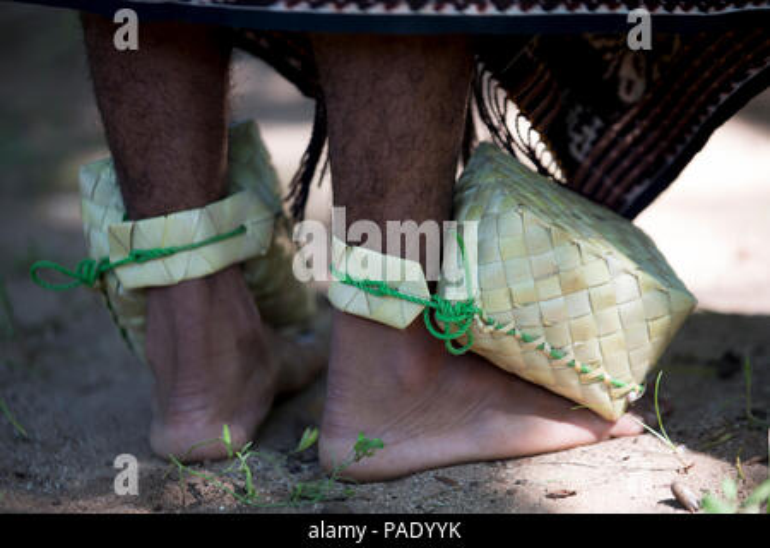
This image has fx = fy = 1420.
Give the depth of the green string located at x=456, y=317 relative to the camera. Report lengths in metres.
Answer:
Roughly 1.008 metres.
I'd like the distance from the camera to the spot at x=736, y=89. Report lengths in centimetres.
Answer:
Roughly 105.3 centimetres.
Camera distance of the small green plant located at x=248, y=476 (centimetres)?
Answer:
Roughly 99.8 centimetres.
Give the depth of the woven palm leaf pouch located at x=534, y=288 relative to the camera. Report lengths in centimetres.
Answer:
Roughly 100.9 centimetres.
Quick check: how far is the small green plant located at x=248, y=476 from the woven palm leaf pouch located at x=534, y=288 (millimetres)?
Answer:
Roughly 241 millimetres.
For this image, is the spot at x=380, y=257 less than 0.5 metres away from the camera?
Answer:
No.
